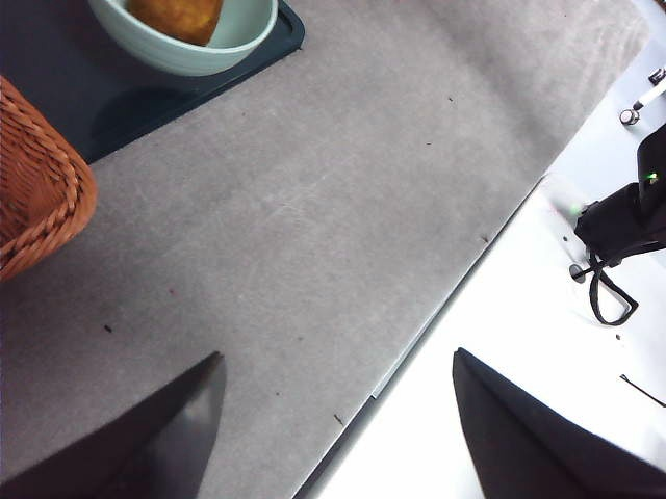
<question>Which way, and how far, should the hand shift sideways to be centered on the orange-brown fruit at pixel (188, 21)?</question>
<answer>Left: 11 centimetres</answer>
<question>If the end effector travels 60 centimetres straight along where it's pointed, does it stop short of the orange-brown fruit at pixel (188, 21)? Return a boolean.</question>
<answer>False</answer>
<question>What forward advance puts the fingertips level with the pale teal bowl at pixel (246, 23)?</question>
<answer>Around 28 centimetres</answer>
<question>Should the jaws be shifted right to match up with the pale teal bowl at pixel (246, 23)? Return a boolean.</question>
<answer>False</answer>
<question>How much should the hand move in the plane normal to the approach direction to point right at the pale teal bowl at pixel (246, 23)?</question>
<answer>Left: 7 centimetres / up: 11 centimetres</answer>
